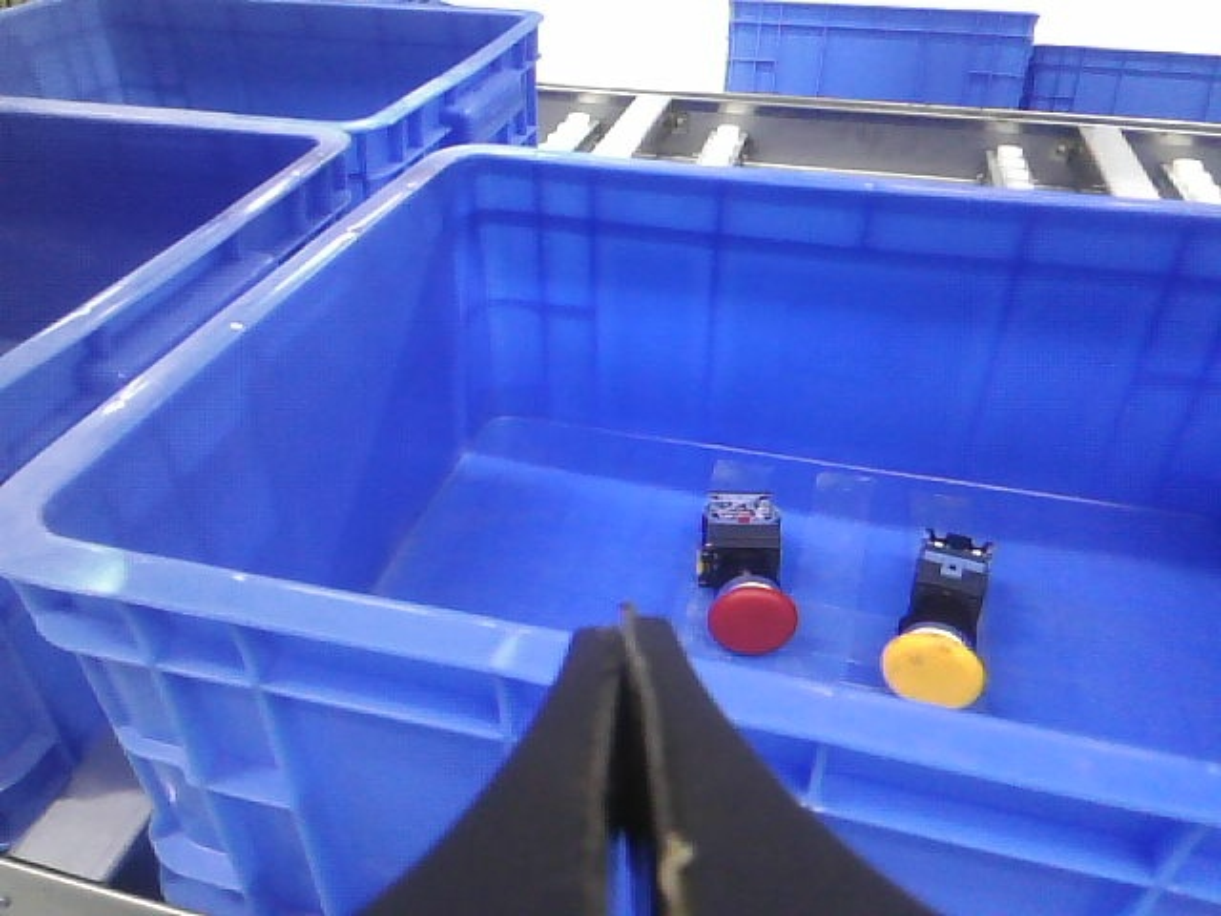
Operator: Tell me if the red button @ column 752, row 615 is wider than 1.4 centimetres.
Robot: Yes
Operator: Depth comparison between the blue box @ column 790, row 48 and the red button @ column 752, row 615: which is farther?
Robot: The blue box
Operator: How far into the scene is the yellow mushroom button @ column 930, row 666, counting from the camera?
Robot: 35.4 centimetres
